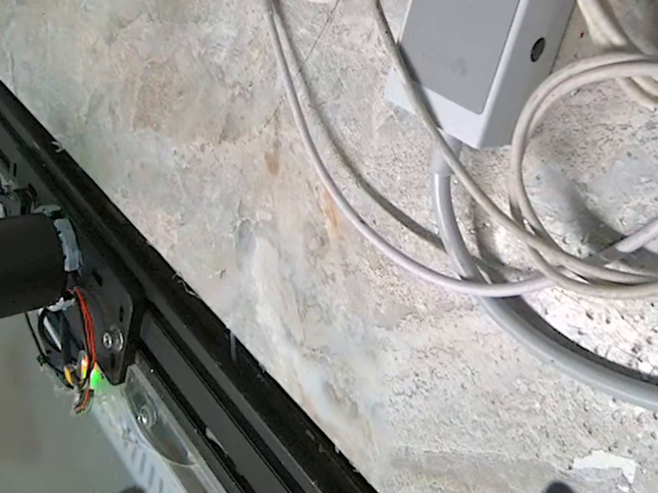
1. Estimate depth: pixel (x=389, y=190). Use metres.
0.275 metres
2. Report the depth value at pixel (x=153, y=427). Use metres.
0.436 metres
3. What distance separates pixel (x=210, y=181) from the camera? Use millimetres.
358 millimetres
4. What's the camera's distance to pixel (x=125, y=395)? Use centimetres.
45.7 centimetres
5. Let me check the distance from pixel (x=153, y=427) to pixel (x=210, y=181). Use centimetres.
16.3 centimetres
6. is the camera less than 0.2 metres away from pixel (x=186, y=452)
No
